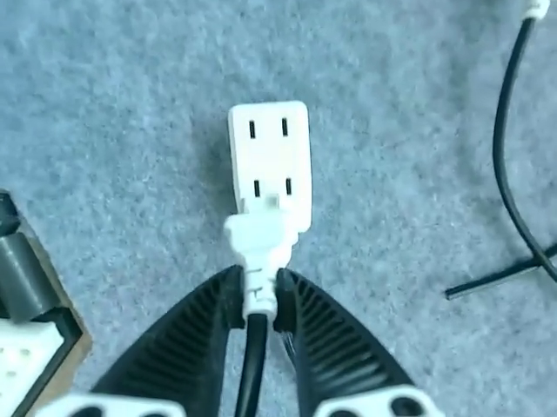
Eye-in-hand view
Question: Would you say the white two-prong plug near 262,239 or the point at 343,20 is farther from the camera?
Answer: My answer is the point at 343,20.

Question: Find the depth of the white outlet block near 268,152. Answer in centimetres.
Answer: It's roughly 14.3 centimetres from the lens.

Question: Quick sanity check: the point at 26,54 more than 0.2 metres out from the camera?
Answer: No.

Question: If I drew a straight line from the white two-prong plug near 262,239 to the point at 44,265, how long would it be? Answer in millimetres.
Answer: Best guess: 99 millimetres.

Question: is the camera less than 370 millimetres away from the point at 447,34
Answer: Yes.

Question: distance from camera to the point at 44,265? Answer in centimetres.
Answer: Close to 16.2 centimetres.

